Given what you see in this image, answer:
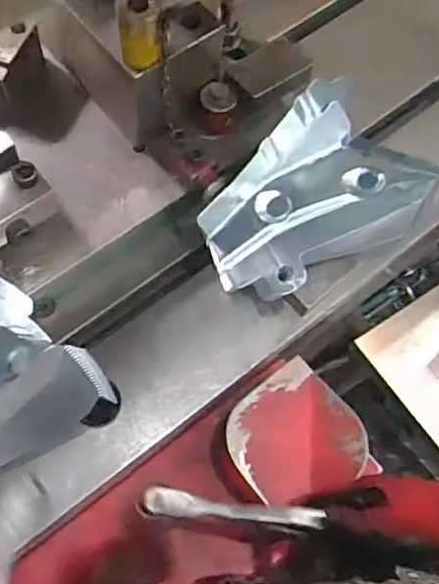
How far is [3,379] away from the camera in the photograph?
19.22 inches

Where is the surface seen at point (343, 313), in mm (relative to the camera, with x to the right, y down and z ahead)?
(172, 31, 885)

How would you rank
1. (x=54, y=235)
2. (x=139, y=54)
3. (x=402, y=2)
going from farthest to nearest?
(x=402, y=2) > (x=54, y=235) > (x=139, y=54)

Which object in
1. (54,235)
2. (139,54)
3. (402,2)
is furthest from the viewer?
(402,2)

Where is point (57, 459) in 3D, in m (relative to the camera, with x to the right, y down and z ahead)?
(-0.153, 0.159, 0.555)

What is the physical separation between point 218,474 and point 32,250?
0.959 ft

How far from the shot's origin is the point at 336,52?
939 millimetres

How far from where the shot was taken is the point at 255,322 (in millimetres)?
634

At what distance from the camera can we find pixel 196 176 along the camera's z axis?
2.048 ft

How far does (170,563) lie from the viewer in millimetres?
583

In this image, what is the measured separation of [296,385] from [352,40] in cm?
59.0

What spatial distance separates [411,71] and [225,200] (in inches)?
18.34

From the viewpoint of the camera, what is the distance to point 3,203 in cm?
56.4

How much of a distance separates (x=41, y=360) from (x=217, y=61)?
36.0 centimetres

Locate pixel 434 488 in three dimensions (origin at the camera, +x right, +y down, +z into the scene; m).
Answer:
(0.157, 0.147, 0.475)

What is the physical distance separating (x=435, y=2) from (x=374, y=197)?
42.8cm

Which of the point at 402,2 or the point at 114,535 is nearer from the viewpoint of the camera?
the point at 114,535

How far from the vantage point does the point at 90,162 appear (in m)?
0.636

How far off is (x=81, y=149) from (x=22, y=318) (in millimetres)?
202

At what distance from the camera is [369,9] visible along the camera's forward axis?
906 mm

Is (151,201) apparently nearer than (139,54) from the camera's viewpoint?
No

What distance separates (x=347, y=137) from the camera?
63.8 cm
